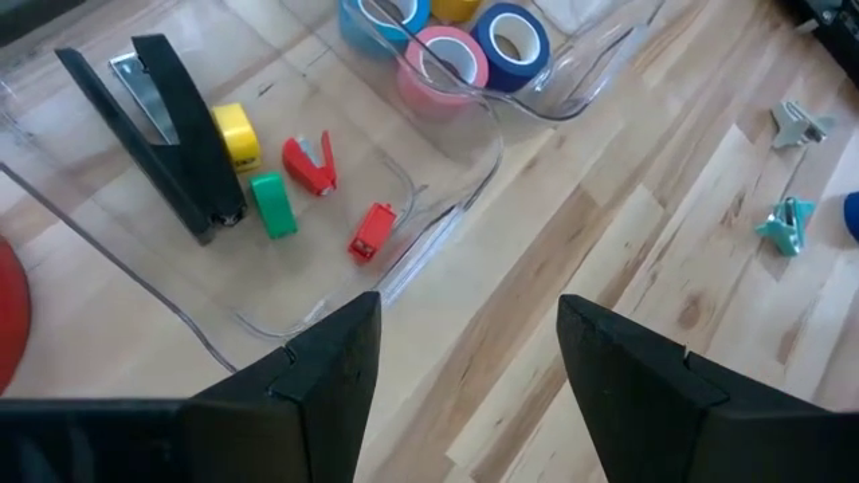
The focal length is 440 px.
Tell me whether the black stapler is left or right of the end effector. left
How far does the TCP still need to travel forward to reach the level of the black stapler? Spell it out. sixteen centimetres
Based on the wrist camera, what up or down move of the end effector aligns it with the black stapler? Spell it out. up three centimetres
